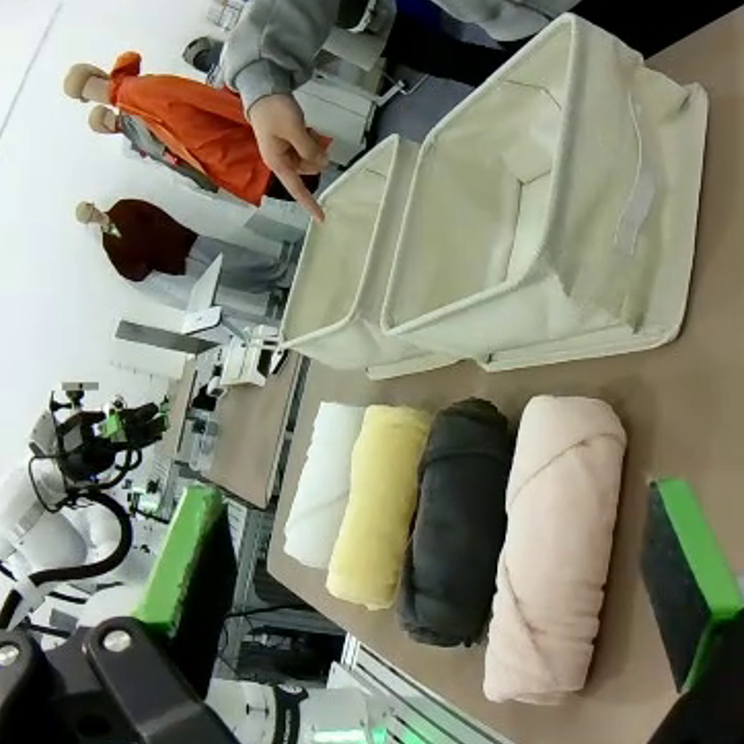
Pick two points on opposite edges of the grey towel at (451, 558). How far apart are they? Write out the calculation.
Physical size ≈ 21.4 cm
Edge pixels: (437, 647), (479, 399)
Size in pixels = sqrt((479 - 437)^2 + (647 - 399)^2) = 252 px
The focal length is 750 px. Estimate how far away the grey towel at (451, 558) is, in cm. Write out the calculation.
Distance = focal length * physical size / size in pixels = 750 * 21.4 / 252 = 63.7 cm
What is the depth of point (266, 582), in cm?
202.9
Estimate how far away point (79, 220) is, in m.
4.484
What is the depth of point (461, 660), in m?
0.614
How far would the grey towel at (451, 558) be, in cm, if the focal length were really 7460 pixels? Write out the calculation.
Distance = focal length * physical size / size in pixels = 7460 * 21.4 / 252 = 633.5 cm
